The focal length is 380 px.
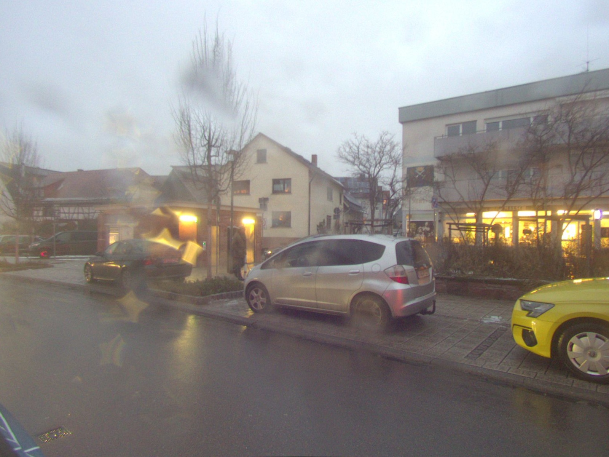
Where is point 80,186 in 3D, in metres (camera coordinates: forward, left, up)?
(52.25, 30.94, 5.70)

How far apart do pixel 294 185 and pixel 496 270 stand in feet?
73.2

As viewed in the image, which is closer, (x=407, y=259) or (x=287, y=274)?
(x=407, y=259)

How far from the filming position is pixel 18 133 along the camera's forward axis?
18.3 metres

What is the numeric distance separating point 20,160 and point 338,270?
1901 centimetres

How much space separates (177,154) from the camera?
399 inches

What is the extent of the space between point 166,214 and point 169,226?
58cm

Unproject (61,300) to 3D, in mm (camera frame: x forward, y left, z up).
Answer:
(9250, 5925, -1712)

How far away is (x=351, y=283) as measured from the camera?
6.11 meters

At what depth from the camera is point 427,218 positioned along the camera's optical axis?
26010 mm

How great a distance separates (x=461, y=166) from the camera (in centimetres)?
2476

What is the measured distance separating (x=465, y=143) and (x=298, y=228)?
1360cm

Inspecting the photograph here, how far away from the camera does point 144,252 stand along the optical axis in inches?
411

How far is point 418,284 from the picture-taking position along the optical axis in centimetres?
588

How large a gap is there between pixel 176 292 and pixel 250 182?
77.9ft

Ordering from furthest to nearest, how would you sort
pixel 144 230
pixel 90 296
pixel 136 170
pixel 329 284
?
1. pixel 136 170
2. pixel 144 230
3. pixel 90 296
4. pixel 329 284

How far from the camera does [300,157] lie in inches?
1468

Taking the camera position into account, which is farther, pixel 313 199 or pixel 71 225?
pixel 71 225

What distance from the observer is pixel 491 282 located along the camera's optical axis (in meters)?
8.55

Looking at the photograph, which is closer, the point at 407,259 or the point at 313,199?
the point at 407,259

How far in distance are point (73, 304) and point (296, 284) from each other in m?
5.54

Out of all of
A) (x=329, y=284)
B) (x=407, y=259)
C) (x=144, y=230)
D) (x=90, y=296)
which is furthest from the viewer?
(x=144, y=230)

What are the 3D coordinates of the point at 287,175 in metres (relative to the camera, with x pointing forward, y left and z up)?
(31.09, 1.41, 4.24)
